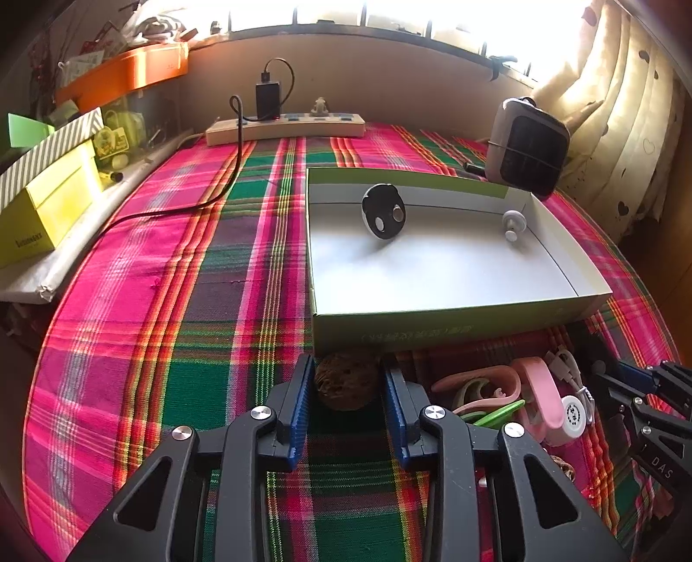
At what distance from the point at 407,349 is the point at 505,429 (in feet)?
0.254

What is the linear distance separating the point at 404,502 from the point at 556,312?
5.59 inches

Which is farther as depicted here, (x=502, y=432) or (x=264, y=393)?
(x=264, y=393)

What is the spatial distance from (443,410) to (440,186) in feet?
0.675

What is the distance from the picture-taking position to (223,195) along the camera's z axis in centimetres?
20.8

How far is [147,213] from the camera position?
0.200 m

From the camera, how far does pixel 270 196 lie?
230mm

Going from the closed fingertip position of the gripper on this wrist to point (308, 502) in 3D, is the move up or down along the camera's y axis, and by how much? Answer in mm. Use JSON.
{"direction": "down", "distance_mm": 55}

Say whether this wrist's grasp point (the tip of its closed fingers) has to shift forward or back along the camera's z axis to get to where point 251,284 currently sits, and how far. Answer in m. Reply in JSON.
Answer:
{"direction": "forward", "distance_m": 0.032}

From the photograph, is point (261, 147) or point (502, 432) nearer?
point (502, 432)

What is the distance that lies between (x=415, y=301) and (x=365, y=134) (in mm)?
358

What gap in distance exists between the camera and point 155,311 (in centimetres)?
14.1

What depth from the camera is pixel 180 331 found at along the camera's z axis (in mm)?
135

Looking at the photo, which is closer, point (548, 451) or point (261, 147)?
point (548, 451)

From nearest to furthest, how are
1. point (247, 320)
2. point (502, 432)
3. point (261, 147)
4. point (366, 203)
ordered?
point (502, 432) → point (247, 320) → point (366, 203) → point (261, 147)

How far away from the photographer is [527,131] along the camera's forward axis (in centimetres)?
23.1

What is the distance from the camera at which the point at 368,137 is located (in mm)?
382

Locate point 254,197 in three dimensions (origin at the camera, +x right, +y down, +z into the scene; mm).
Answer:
(-86, -91, 229)

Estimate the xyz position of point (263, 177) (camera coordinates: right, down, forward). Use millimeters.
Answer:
(-88, -124, 256)

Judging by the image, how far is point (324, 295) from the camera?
0.517 ft

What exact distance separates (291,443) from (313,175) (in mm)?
195

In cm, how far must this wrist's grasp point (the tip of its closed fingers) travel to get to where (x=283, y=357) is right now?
3.2

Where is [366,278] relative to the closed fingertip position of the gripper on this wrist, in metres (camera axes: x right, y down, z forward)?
(0.013, -0.045, 0.039)

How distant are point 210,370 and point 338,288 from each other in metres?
0.088

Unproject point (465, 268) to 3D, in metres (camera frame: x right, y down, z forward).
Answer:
(0.090, -0.019, 0.186)

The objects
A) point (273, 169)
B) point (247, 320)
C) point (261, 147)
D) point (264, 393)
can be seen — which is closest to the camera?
point (264, 393)

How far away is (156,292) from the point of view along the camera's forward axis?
15.1 cm
